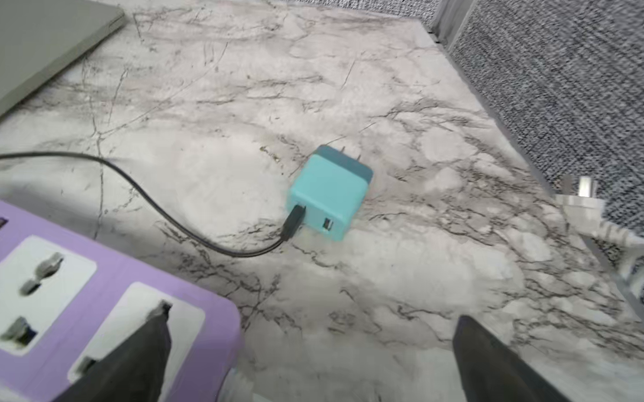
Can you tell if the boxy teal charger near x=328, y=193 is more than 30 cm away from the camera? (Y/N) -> N.
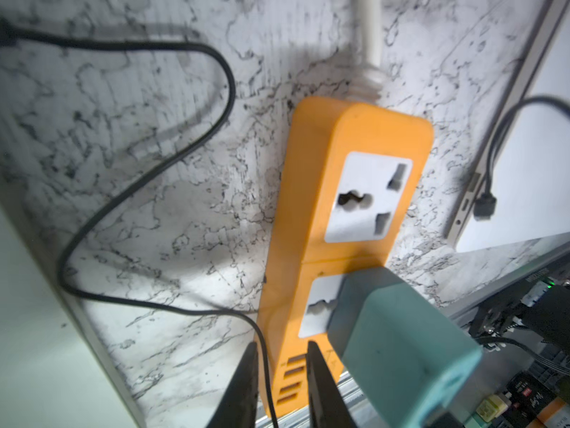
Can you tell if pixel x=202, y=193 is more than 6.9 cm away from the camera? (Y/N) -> Y.
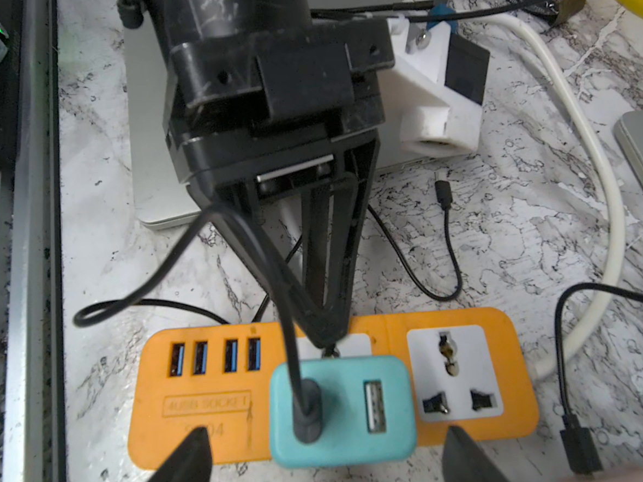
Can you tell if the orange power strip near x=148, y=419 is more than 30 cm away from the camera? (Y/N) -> N.
